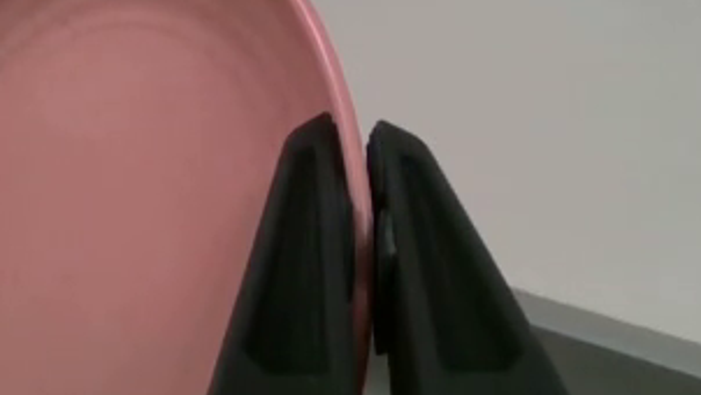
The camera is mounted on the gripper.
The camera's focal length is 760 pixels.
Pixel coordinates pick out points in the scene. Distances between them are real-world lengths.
The spot at x=61, y=110 lies at a distance from the spot at x=182, y=42 of about 4 cm.
Measured from the camera, the spot at x=402, y=194 is 10 cm away.
Given the spot at x=237, y=370 and the spot at x=230, y=242, the farther one from the lens is the spot at x=230, y=242.
The distance from the spot at x=671, y=261 to the spot at x=237, y=370 is 36 cm.
Along the camera's viewing axis, the spot at x=671, y=261 is 40 cm out.
The spot at x=553, y=298 lies at roughly 39 cm from the camera.
